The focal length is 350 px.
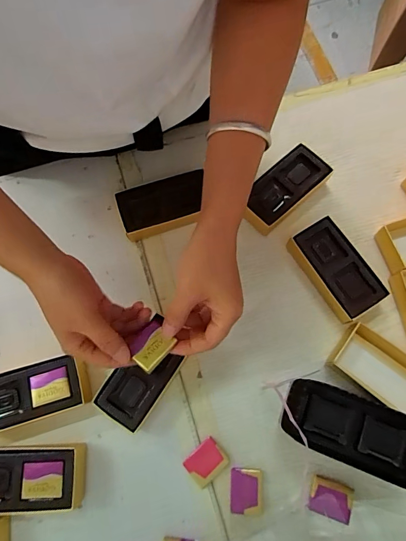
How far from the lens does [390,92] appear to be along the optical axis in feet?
1.647

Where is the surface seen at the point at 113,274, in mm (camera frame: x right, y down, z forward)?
(-110, 5, 430)

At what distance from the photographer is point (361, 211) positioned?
45.1 cm

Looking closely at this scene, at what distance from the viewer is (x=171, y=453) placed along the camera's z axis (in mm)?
370

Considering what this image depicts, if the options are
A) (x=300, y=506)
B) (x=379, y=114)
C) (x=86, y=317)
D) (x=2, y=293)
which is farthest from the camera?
(x=379, y=114)

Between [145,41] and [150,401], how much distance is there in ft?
1.018

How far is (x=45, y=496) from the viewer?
0.337 m

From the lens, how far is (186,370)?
396mm

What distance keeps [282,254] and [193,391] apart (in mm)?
194

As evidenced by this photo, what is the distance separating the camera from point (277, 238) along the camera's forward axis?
440 mm

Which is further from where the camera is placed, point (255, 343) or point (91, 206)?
point (91, 206)

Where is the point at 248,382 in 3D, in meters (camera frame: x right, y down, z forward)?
(0.050, 0.125, 0.392)

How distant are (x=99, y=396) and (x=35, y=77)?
11.39 inches

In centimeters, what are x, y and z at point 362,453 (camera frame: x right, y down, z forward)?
(14.1, 16.1, 31.0)

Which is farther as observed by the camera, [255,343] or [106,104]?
[255,343]

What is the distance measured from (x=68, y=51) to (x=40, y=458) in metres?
0.359

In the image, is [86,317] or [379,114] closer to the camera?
[86,317]

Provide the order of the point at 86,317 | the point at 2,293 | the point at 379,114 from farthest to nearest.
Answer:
the point at 379,114 > the point at 2,293 > the point at 86,317

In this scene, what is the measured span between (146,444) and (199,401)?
72 mm

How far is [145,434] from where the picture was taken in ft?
1.235

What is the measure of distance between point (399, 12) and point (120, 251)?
4.428ft

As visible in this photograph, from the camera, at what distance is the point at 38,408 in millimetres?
359

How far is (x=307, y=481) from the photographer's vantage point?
0.354 meters
